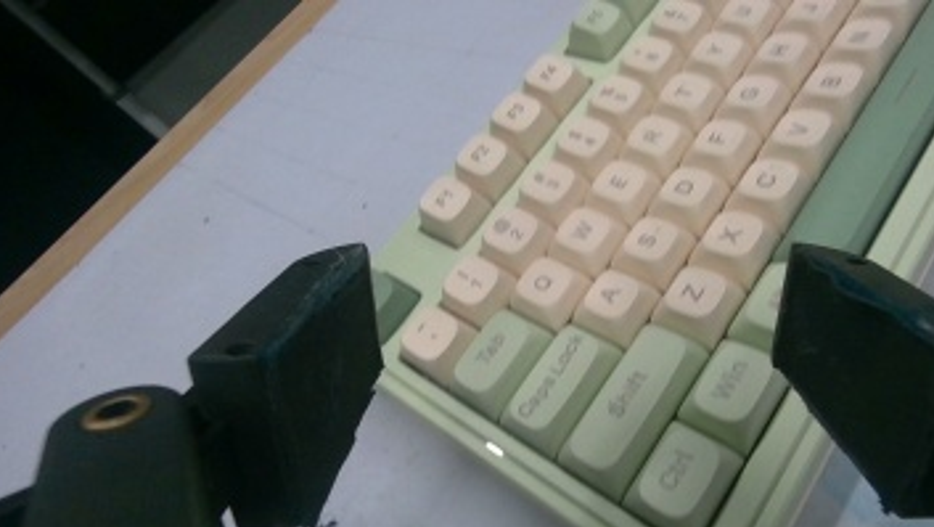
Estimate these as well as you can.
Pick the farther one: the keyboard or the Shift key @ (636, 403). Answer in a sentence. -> The more distant is the keyboard.
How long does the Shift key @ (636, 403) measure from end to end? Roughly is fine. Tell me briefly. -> Roughly 0.04m.
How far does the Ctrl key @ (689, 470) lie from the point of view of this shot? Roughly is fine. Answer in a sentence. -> That's 0.12m.
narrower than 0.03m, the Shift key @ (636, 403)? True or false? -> True
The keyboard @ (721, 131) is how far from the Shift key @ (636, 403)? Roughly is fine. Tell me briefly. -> Looks like 0.08m.
